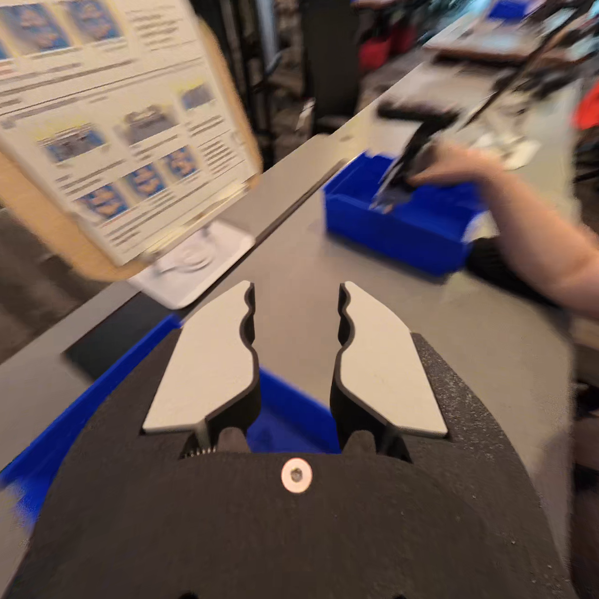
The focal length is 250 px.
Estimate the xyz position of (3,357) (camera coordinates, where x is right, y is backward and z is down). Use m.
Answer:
(-1.393, -1.184, 0.276)

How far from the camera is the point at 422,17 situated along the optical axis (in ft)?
14.445

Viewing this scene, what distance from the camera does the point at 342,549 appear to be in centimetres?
4.1

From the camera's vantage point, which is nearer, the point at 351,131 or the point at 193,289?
the point at 193,289

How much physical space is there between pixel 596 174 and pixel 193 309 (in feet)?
8.858

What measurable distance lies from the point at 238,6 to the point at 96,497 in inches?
109.04

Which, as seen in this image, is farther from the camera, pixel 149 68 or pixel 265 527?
pixel 149 68

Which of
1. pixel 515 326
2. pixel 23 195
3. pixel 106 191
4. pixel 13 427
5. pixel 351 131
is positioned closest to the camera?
pixel 23 195

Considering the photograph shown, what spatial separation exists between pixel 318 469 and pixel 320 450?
0.322 metres

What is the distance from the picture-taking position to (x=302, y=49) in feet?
3.673

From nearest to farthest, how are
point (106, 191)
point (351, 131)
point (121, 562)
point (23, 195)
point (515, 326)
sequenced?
1. point (121, 562)
2. point (23, 195)
3. point (106, 191)
4. point (515, 326)
5. point (351, 131)

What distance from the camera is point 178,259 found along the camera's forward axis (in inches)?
20.23

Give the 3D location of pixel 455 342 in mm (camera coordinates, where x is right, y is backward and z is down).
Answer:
(258, -414, 71)

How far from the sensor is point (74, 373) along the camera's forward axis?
39.1cm

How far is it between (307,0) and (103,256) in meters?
1.427

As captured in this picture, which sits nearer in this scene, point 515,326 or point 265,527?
point 265,527

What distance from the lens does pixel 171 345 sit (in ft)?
0.278

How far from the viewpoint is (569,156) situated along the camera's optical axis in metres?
0.827

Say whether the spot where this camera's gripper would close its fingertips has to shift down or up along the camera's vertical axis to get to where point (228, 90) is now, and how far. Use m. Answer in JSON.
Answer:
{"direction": "up", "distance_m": 0.318}

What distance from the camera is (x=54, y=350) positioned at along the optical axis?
41.4 centimetres

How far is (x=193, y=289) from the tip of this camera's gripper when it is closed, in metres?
0.392

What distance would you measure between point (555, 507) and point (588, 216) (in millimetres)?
2313

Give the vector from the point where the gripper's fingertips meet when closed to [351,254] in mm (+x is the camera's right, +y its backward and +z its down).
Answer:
(111, -392, -88)

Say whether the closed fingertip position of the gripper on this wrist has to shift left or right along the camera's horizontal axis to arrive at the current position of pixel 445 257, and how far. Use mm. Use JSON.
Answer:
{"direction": "right", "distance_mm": 263}

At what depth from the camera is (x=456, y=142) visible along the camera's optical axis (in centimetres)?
90.6

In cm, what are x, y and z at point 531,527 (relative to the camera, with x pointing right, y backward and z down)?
(4.3, -4.7, 4.2)

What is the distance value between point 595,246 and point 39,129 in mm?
733
